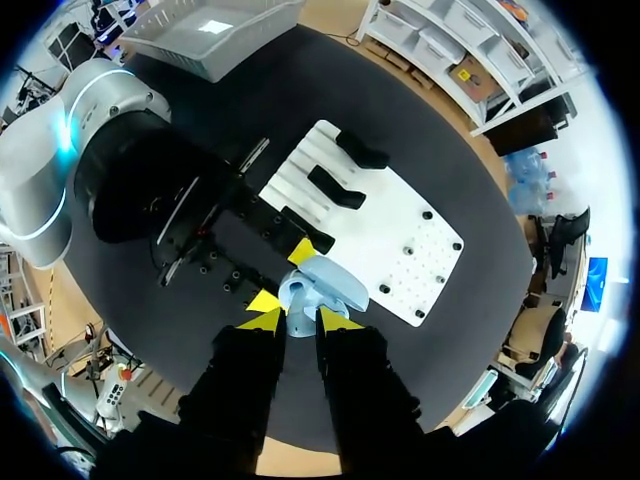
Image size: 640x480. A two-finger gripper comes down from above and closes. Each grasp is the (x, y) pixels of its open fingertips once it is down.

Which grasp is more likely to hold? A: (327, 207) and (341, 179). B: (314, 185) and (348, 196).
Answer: A

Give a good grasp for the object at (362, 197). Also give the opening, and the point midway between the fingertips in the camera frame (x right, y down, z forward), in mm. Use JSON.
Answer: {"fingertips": [[321, 205], [341, 177]], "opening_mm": 43, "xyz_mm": [29, -50, 246]}

